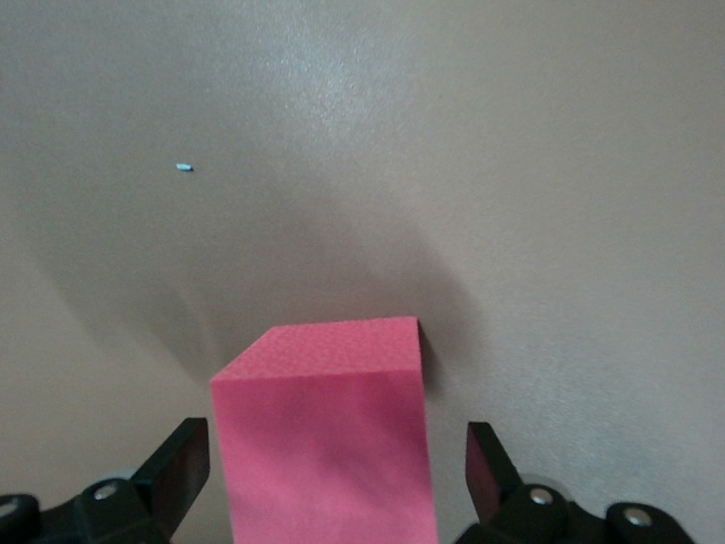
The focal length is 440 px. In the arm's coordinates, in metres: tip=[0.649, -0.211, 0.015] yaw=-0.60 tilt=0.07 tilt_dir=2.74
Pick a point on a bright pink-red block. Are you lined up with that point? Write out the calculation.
Bright pink-red block: at (321, 408)
Going straight down, the gripper lands at: (338, 442)
Error right in the picture ≈ 0.002 m
Error up in the picture ≈ 0.032 m
Picture right, in the arm's axes = (cos(yaw), sin(yaw)) = (cos(-0.60), sin(-0.60)) = (0.825, -0.565)
Picture up, in the arm's axes = (-sin(yaw), cos(yaw)) = (0.565, 0.825)
Move = error right × picture right + error up × picture up = 0.002 × (0.825, -0.565) + 0.032 × (0.565, 0.825) = (0.020, 0.025) m
Target = tip + move = (0.649, -0.211) + (0.020, 0.025) = (0.669, -0.186) m
Length of the move = √(0.020² + 0.025²) = 0.032 m
Lined up (within 0.02 m)? 0.032 ≥ 0.02, so no
